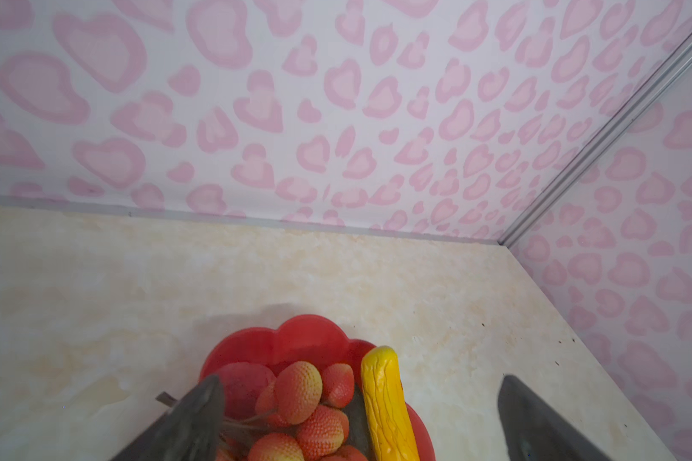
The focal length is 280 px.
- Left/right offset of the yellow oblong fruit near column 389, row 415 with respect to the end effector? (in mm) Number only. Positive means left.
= -33
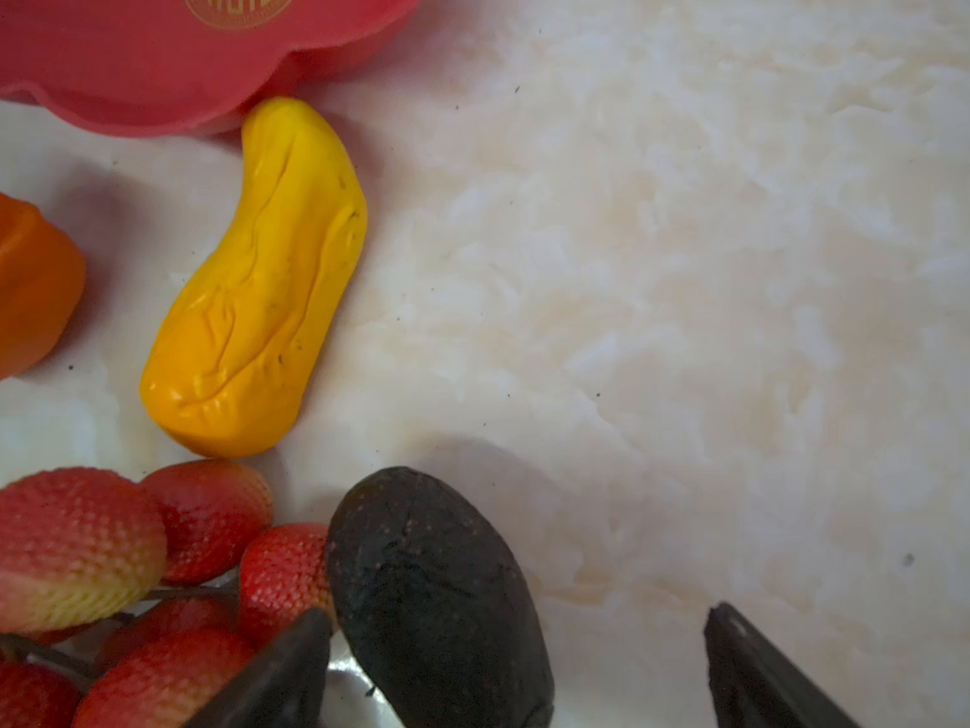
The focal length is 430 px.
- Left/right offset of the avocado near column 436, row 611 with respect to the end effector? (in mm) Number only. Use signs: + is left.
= +18
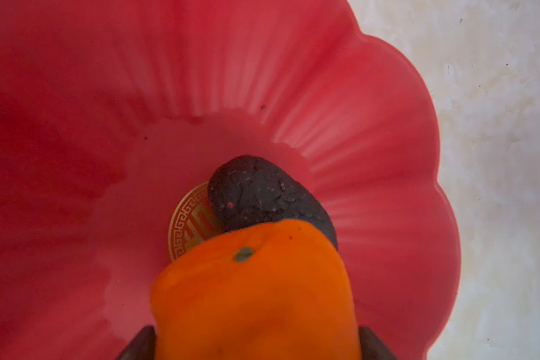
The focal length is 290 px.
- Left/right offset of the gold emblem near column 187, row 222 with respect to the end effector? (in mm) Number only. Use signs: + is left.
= +35
